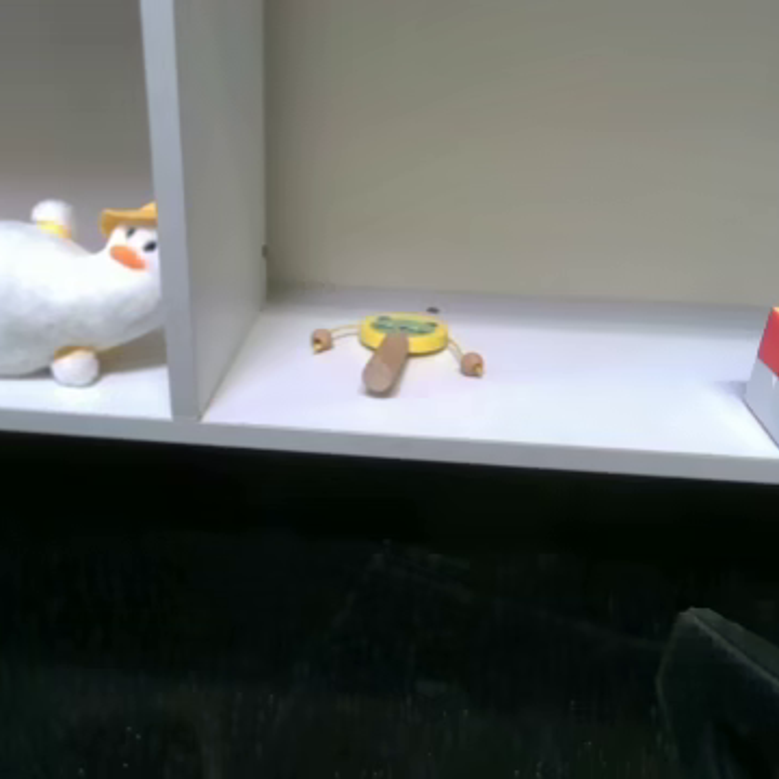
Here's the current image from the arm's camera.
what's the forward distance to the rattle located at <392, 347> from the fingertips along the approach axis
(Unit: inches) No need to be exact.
11 in.
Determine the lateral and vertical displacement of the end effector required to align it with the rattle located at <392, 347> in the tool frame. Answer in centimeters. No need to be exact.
3 cm to the right and 8 cm down.
